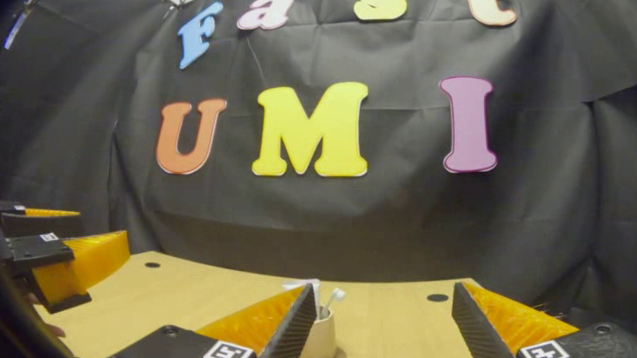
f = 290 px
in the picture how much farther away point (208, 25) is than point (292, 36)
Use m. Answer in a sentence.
The extra depth of point (208, 25) over point (292, 36) is 0.197 metres.
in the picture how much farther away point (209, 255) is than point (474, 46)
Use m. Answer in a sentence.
The extra depth of point (209, 255) over point (474, 46) is 0.182 metres.
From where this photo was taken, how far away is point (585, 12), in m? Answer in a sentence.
As far as I can tell, point (585, 12) is 0.415 metres from the camera.
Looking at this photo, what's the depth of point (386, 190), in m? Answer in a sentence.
The distance from the camera to point (386, 190) is 0.725 metres.
